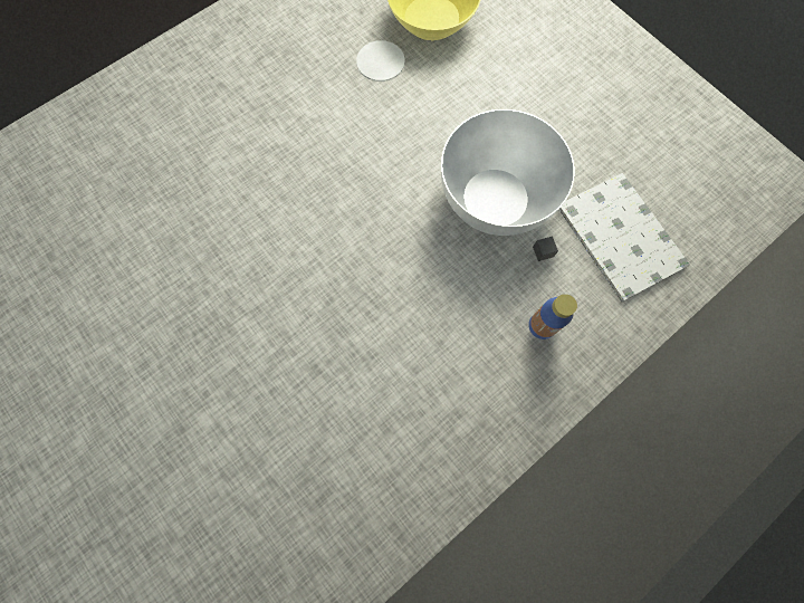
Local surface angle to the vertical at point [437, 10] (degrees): 90°
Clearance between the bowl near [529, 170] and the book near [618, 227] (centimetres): 3 cm
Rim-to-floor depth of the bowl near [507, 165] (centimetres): 10 cm
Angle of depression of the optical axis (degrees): 73°
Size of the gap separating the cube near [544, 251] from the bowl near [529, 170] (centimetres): 2 cm
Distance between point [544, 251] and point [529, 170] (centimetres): 15 cm
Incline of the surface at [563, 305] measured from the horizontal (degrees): 1°
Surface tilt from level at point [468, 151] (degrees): 60°
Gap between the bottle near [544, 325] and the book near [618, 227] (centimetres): 11 cm
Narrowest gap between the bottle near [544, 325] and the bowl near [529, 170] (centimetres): 11 cm
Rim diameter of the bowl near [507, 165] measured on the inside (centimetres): 20 cm
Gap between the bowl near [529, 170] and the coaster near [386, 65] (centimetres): 21 cm
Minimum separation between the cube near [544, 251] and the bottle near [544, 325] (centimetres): 9 cm
